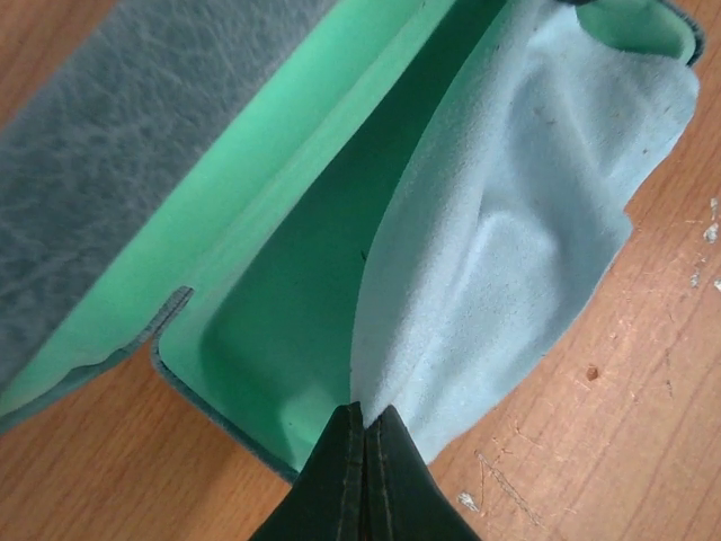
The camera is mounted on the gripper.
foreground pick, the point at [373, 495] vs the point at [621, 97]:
point at [373, 495]
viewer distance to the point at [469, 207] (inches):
4.5
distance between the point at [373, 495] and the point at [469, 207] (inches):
2.9
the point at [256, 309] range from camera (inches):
4.8
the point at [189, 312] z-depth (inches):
4.5
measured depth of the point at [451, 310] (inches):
4.6
